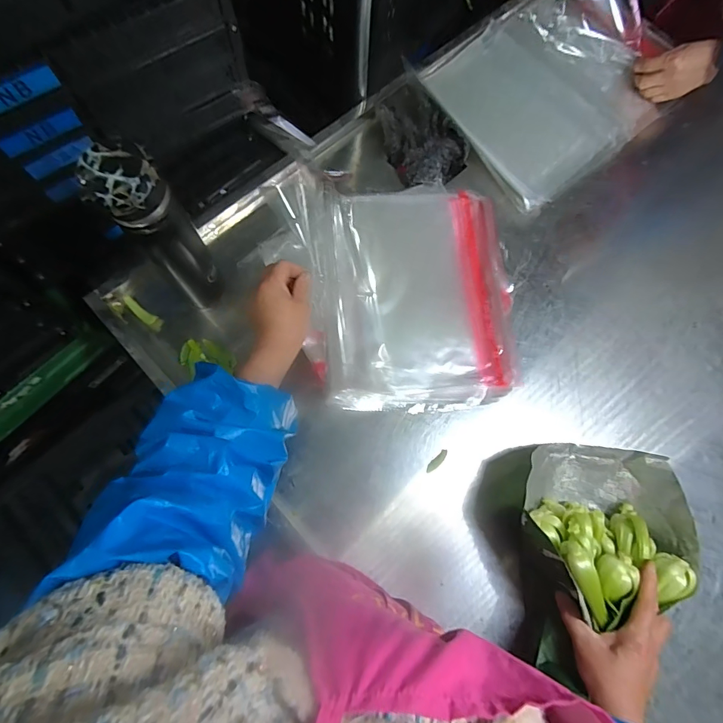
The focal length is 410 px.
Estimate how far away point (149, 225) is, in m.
0.445
